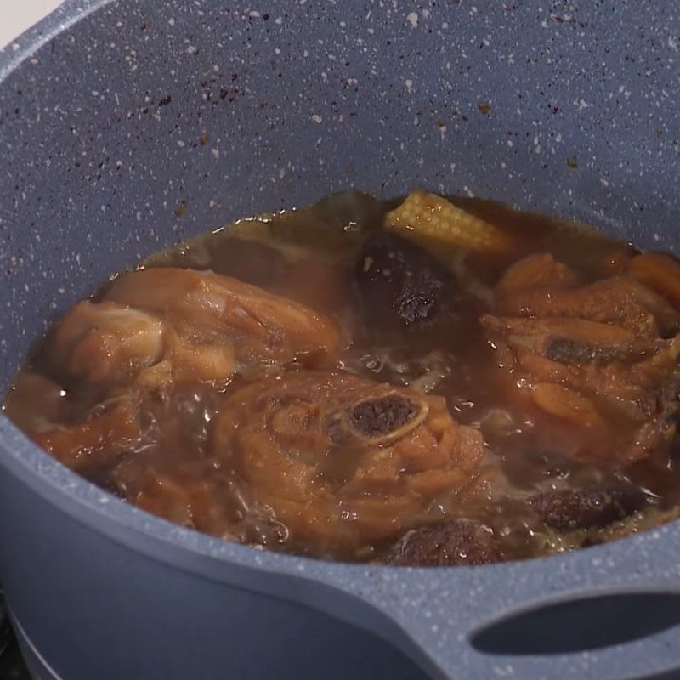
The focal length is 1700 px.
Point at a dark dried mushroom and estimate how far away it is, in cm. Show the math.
Pixel: (586, 507)
Endpoints: (535, 511), (646, 503)
Apparent span = √((646 − 535)² + (511 − 503)²) = 111 px
Physical span ≈ 3.6 cm
Distance = focal length × physical span / apparent span = 1700 × 3.6 / 111 = 55.1 cm
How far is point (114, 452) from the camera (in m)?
0.56
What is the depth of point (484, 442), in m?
0.57
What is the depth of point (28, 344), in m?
0.60
